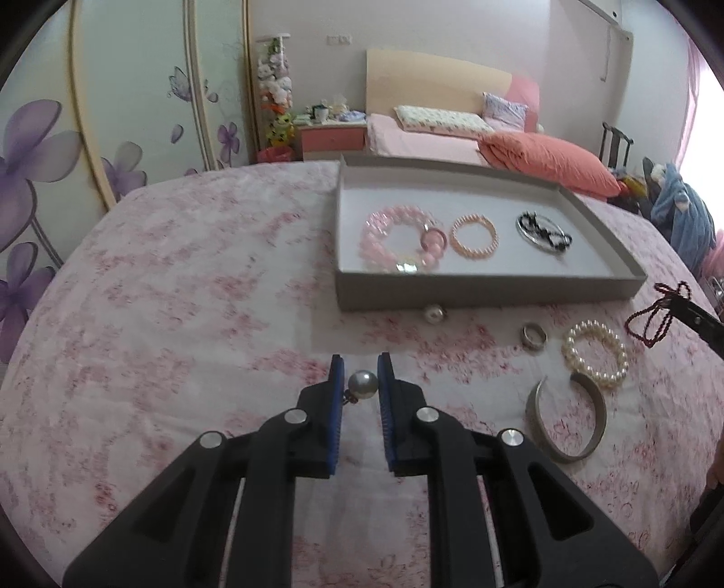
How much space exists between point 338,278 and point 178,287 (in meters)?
0.143

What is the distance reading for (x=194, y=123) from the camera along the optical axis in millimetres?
1016

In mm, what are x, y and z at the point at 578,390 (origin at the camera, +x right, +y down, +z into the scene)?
(150, 66, 140)

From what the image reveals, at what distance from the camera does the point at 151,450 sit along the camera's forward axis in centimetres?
10.8

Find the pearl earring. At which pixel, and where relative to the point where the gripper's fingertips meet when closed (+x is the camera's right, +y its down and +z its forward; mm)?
(363,385), offset (1, 4, -16)

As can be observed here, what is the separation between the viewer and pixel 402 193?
0.984ft

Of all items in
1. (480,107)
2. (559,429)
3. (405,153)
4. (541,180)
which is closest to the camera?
(559,429)

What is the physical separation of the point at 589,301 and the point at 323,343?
0.773 ft

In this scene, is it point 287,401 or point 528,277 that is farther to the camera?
point 528,277

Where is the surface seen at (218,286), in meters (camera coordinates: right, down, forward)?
(-0.111, -0.006, 0.198)

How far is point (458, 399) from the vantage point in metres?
0.143

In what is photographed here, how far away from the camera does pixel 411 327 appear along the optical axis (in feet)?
0.584

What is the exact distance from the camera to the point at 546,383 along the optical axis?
0.480 ft

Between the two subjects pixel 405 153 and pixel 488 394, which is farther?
pixel 405 153

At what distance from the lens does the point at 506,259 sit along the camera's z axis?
0.748 ft

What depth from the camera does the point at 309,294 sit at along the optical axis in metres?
0.195

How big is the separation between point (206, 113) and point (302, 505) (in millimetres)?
1616

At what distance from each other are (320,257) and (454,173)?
214 millimetres
